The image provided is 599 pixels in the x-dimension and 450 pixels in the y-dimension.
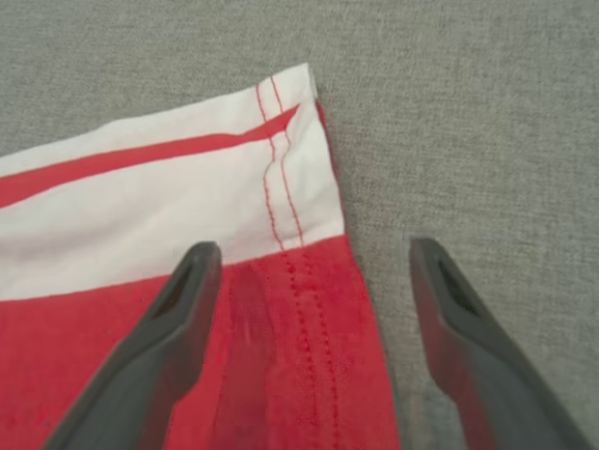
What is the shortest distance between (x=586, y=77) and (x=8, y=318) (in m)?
0.169

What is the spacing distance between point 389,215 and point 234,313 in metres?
0.045

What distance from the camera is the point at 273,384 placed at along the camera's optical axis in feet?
0.340

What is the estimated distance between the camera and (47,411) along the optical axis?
0.112 meters

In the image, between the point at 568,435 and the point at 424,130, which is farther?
the point at 424,130

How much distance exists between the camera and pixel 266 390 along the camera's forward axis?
4.09 inches

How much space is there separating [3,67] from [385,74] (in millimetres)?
129

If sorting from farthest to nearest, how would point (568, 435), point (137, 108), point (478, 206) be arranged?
point (137, 108) > point (478, 206) > point (568, 435)

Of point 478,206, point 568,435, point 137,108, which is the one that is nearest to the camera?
point 568,435

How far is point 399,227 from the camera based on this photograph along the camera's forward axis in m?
0.117

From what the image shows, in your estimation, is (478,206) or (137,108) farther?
(137,108)

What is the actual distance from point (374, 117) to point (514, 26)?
0.051m

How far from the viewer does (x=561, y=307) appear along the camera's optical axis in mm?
105

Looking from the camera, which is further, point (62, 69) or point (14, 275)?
point (62, 69)

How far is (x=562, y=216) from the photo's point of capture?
11.3 cm

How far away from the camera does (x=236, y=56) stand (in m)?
0.144

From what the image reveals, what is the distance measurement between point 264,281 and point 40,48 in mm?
118

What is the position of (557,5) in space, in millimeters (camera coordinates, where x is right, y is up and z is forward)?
(76, 65, 136)

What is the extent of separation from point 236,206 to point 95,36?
3.34 inches

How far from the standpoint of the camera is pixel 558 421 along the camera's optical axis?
64 millimetres

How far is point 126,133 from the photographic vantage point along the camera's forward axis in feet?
0.457

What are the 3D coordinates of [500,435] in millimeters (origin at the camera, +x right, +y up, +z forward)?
(28, -29, 65)

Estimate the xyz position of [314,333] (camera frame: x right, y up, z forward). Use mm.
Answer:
(4, -24, 106)
